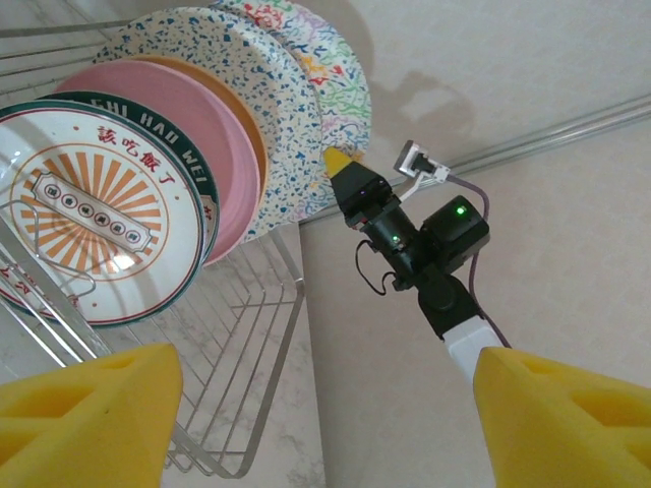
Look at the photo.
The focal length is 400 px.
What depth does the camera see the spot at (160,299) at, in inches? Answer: 13 inches
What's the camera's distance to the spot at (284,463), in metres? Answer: 0.63 metres
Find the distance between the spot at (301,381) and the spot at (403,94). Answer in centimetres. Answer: 55 centimetres
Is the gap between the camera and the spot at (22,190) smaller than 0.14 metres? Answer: no
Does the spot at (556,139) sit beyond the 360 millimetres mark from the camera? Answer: yes
